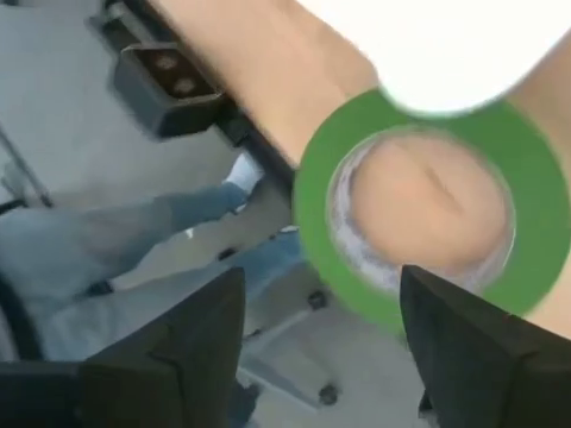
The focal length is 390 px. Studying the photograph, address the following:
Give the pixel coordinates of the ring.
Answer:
[434,220]

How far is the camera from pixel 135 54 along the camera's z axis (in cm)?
20.3

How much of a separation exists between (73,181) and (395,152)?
208.9 centimetres

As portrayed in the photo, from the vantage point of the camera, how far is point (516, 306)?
15.9 centimetres

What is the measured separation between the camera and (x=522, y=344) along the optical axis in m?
0.062

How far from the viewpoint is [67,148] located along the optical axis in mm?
1871

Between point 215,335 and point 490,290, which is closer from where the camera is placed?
point 215,335

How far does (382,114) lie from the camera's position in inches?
6.70

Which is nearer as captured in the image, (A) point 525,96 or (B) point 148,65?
(A) point 525,96

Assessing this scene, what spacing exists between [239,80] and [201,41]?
3.5 centimetres

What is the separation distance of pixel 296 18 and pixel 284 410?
62.63 inches

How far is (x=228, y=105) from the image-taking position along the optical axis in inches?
8.94

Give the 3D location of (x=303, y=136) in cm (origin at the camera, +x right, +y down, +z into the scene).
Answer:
(1.0, -4.3, 21.4)

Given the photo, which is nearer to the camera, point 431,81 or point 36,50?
point 431,81

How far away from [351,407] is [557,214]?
4.573ft

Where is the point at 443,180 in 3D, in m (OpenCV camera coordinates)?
(0.075, -0.016, 0.182)

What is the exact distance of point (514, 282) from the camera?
157 millimetres

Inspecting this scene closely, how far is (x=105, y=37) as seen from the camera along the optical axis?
22.7 cm
